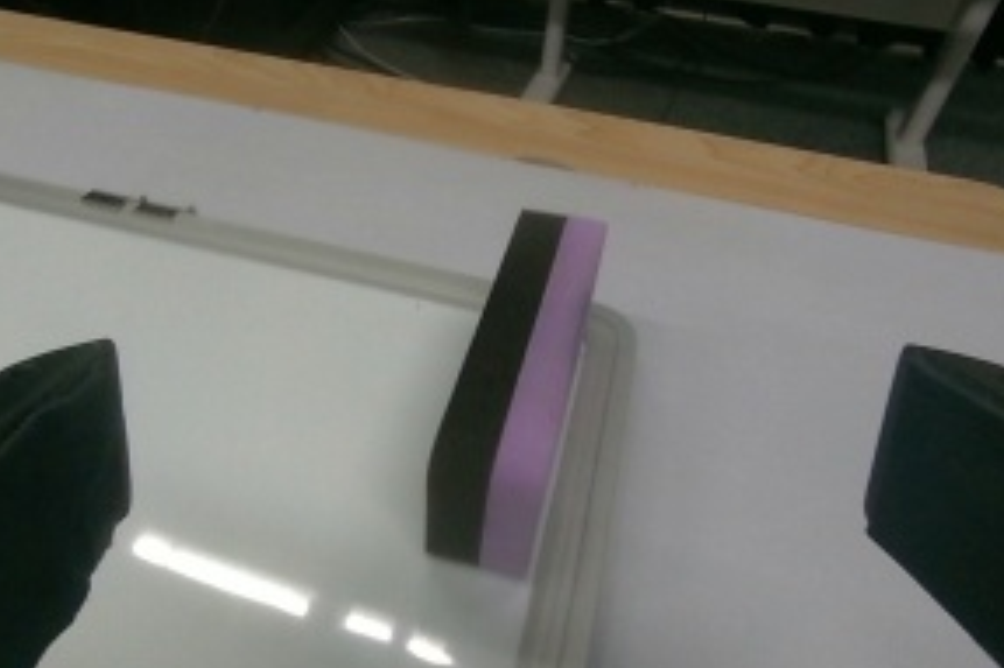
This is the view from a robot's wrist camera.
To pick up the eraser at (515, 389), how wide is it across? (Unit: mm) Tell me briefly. Around 27 millimetres, I'd say.
